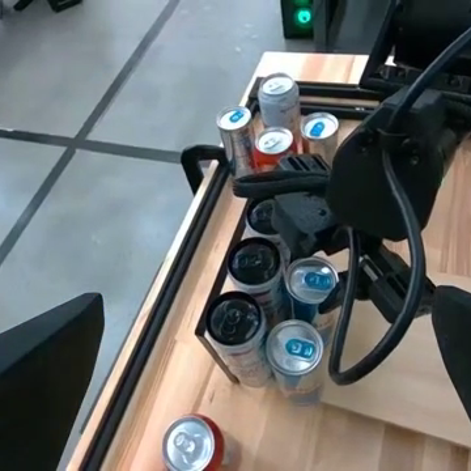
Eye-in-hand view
TCP approach offset of the blue-and-silver can at (312, 275): 29 cm
the black-topped can at (257, 266) distance along gripper axis: 29 cm
the blue-and-silver can at (312, 275) lateral side vs the fingertips: Right
